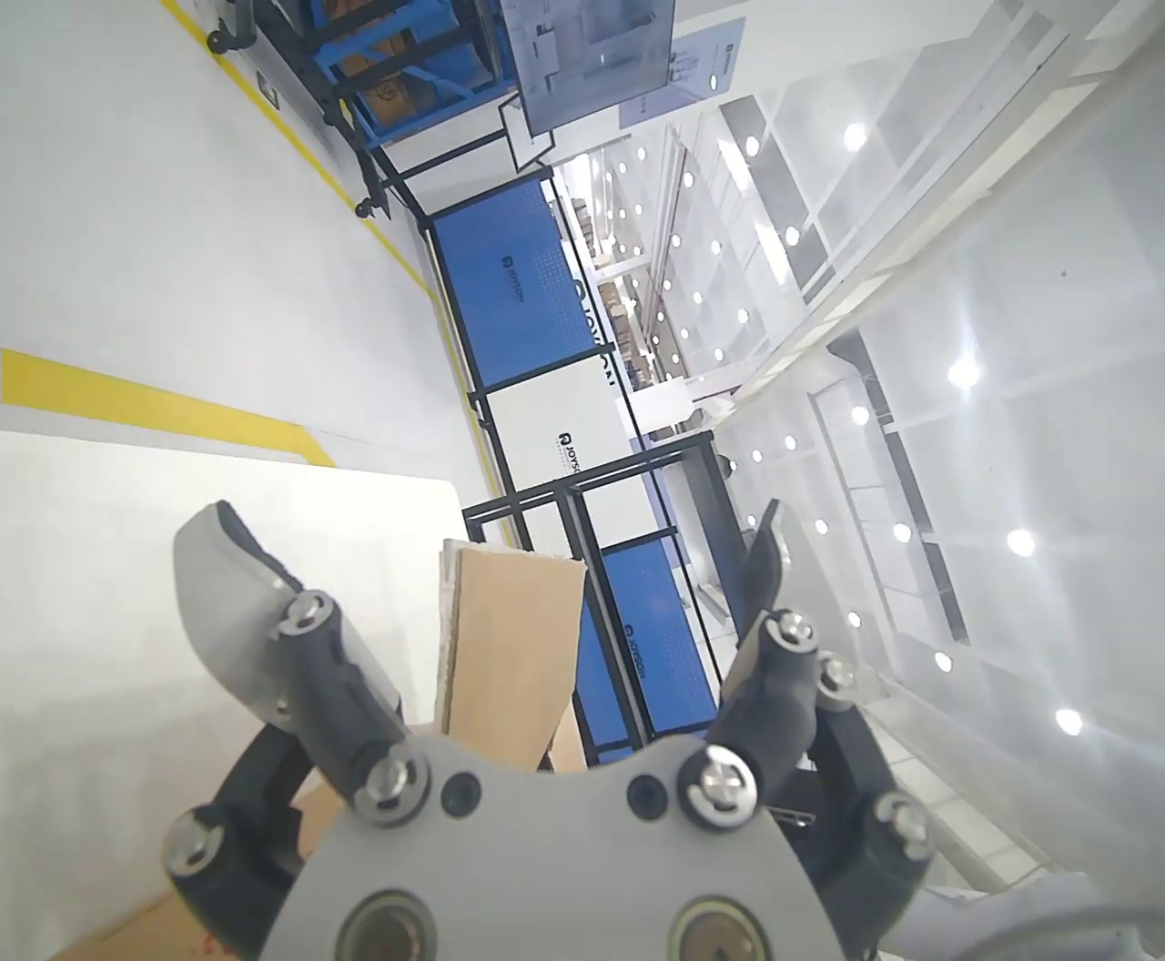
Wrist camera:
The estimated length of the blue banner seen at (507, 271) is 1.3 m.
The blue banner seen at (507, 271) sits 3.1 m from the camera.
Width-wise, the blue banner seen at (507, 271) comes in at 0.8 m.
